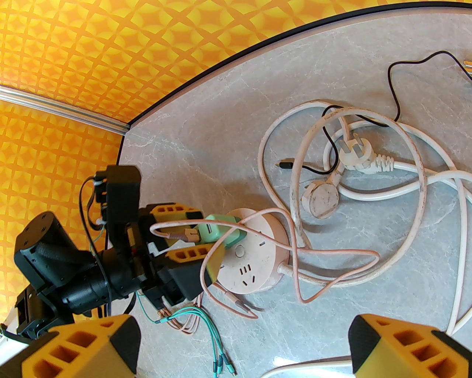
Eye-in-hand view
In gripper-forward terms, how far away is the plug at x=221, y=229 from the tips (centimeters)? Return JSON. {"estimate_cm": 16.5}
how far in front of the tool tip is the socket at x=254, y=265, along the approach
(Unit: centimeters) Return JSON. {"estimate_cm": 14.6}
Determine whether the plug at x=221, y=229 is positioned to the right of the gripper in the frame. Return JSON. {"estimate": false}
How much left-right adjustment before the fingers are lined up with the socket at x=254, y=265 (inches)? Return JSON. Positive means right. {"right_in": 0.6}
